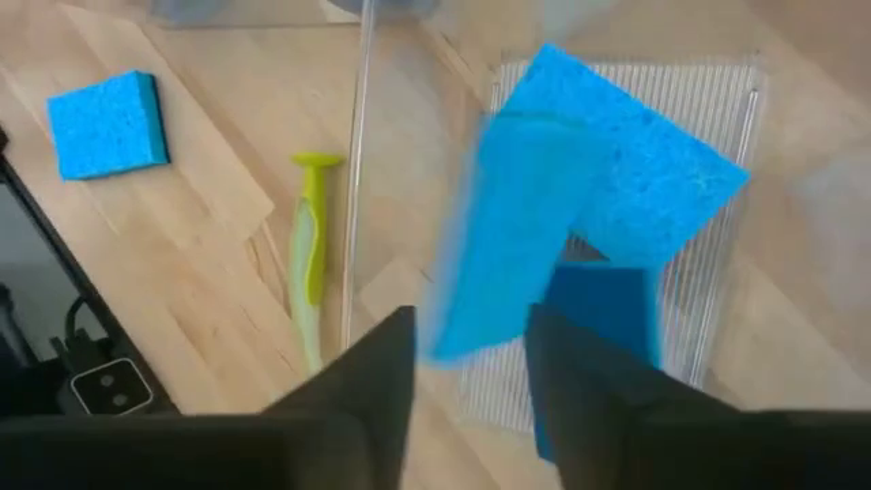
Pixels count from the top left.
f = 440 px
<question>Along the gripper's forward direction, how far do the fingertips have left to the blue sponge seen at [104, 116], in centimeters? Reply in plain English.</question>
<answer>The gripper's remaining advance to be level with the blue sponge seen at [104, 116] is 23.5 cm.</answer>
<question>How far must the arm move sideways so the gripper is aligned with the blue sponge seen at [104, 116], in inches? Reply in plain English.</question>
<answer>To line the gripper up with the blue sponge seen at [104, 116], it needs to move 9.8 in to the left.</answer>
